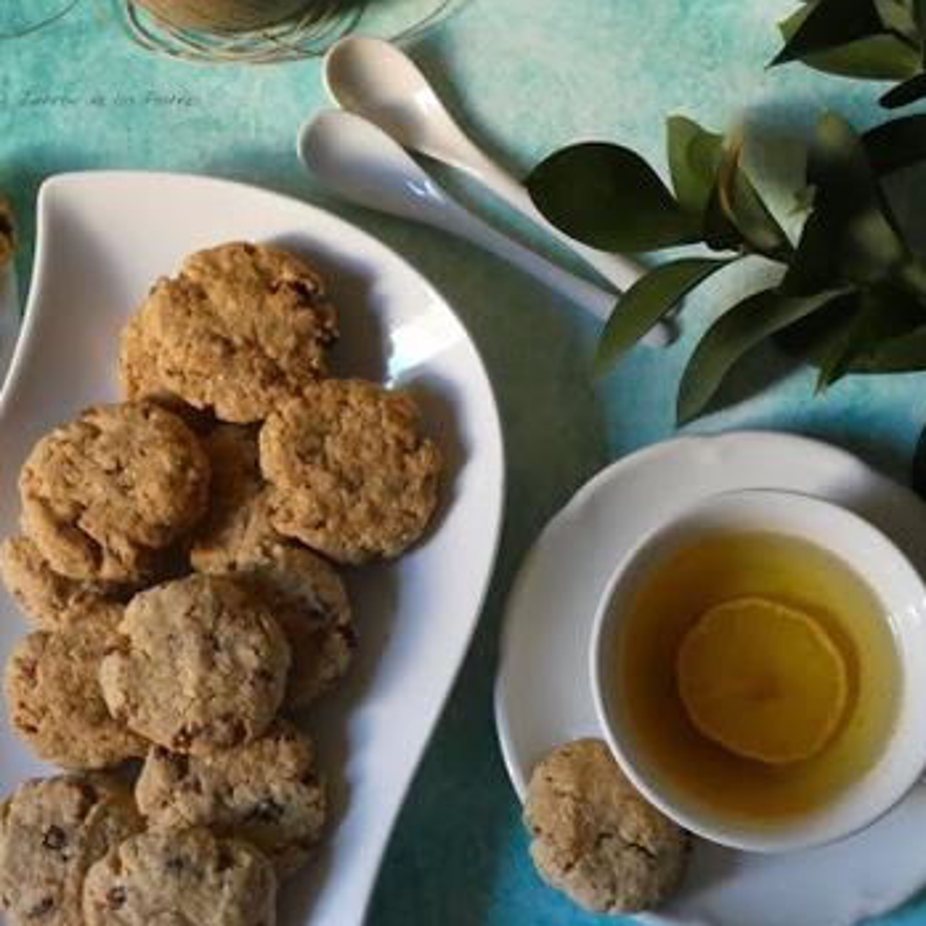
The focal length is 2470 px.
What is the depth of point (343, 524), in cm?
68.1
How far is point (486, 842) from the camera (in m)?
0.704
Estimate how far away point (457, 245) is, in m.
0.728
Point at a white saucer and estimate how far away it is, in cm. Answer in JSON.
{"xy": [571, 715], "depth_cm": 68.8}
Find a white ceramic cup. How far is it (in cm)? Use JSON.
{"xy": [903, 630], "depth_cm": 64.8}
